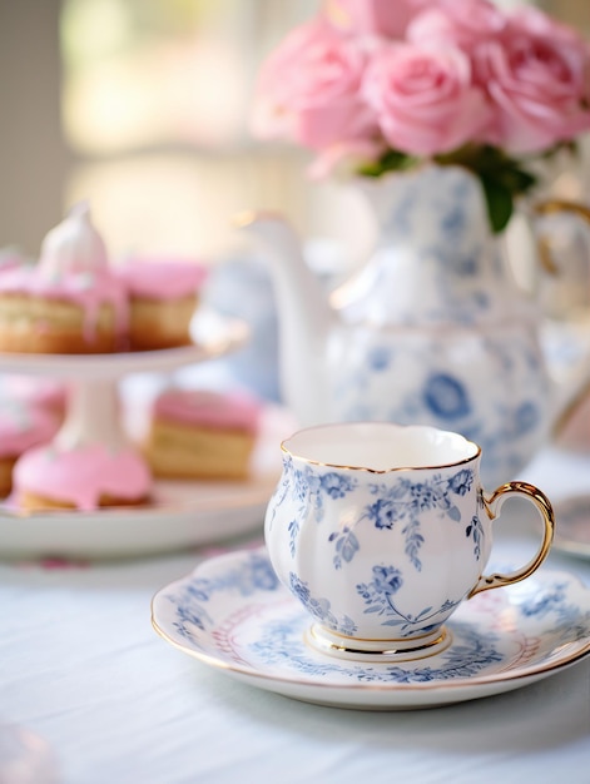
Question: How long is the pink frosted cupcake seen at (80, 479) from one end to the other? Tell me briefly.
Answer: 0.065 metres or so.

Question: I'm wondering whether the white frosting swirl seen at (73, 246) is less wide than 0.072 metres.
Answer: yes

Question: How long is the cup foot seen at (377, 646)? Tell me briefly.
Answer: Probably 0.053 metres.

Question: What's the minimum gripper opening that fits around the teacup seen at (387, 535)? Tell me briefly.
Answer: About 0.107 metres across.

